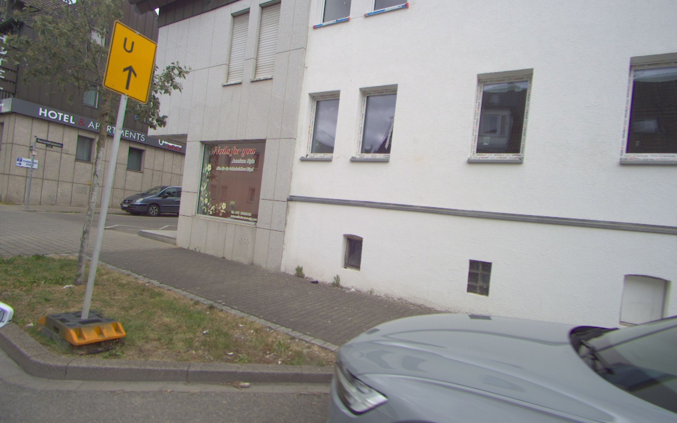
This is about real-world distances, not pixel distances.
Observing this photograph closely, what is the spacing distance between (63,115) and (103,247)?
13.6 meters

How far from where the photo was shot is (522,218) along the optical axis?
518 cm

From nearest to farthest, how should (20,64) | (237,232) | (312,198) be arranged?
(20,64)
(312,198)
(237,232)

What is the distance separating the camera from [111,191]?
20123 millimetres

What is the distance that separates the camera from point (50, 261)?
649cm

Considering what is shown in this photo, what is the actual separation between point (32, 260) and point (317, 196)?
17.5 feet

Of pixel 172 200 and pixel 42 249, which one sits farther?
pixel 172 200

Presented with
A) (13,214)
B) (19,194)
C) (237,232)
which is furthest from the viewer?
(19,194)

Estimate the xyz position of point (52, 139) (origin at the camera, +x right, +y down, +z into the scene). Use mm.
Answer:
(-14529, -3986, 17600)

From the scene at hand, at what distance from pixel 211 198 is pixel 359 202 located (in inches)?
184

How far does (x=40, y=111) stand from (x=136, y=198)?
579 cm

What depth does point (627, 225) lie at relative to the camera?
4.54m

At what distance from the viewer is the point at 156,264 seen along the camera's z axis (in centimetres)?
720

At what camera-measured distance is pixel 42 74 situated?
14.1ft

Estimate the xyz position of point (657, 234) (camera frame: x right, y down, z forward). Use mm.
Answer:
(3986, 159, 4373)

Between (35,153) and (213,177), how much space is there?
1242cm

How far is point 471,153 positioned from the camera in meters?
5.68

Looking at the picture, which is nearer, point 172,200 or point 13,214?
point 13,214

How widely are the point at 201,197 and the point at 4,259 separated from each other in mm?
4076

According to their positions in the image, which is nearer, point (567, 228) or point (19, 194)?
point (567, 228)

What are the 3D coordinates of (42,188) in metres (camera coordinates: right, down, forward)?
(-14.56, -1.52, 17.03)

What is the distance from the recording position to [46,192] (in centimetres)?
1759

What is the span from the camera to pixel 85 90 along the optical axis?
491 centimetres
